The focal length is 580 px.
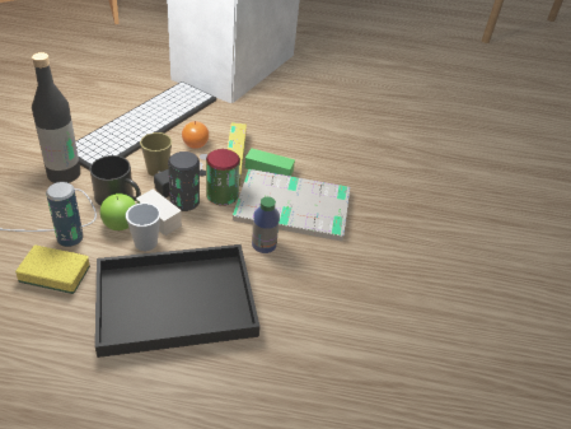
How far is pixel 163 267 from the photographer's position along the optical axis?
1152mm

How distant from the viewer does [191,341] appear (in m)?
1.025

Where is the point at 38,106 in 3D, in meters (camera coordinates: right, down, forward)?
(-0.510, -0.223, 1.175)

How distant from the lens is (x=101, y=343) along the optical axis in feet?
3.220

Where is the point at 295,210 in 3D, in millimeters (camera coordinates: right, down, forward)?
(21, -9, 1290)

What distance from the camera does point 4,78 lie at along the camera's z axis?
1.607m

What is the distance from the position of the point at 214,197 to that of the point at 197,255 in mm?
172

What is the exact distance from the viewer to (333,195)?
4.393 ft

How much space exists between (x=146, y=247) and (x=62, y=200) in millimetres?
191

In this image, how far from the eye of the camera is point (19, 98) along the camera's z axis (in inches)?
60.65

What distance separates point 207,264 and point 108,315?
0.217 meters

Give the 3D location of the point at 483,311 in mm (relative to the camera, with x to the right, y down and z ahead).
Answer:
(382, 186, 1153)

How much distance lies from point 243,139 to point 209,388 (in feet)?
2.161

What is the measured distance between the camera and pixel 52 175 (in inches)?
50.81

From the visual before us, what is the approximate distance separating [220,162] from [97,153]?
343 millimetres

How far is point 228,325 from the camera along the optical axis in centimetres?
106.8

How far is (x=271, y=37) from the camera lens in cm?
166.0
